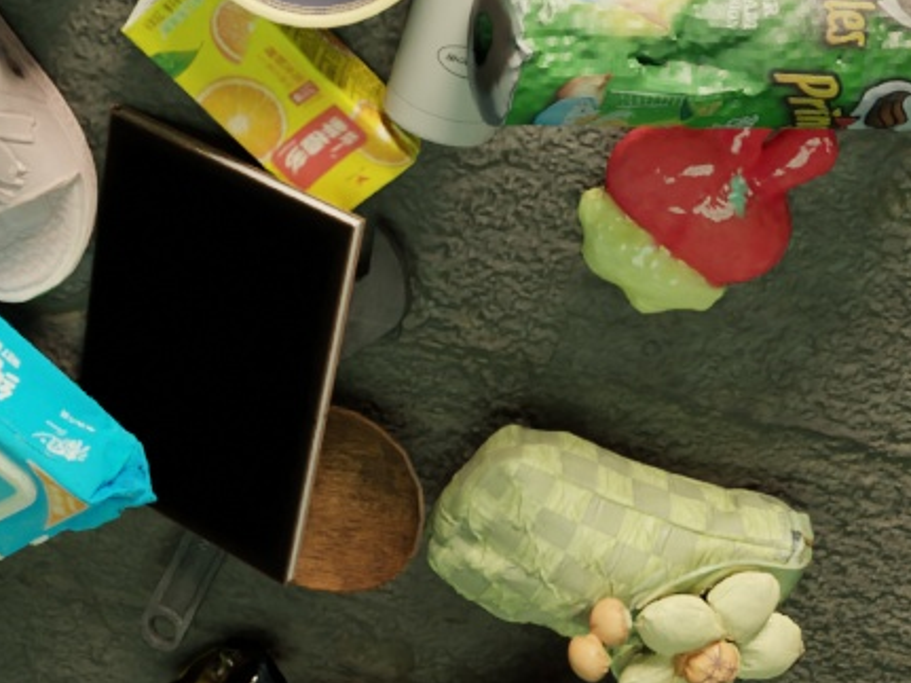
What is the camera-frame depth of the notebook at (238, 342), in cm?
93.7
